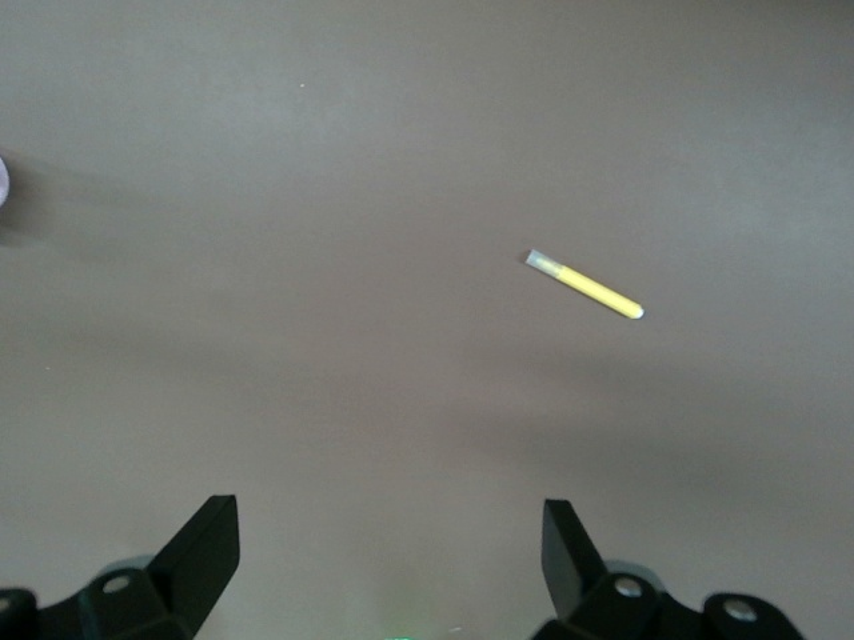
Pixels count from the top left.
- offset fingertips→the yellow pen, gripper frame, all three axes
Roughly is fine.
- right 17 cm, up 6 cm, forward 37 cm
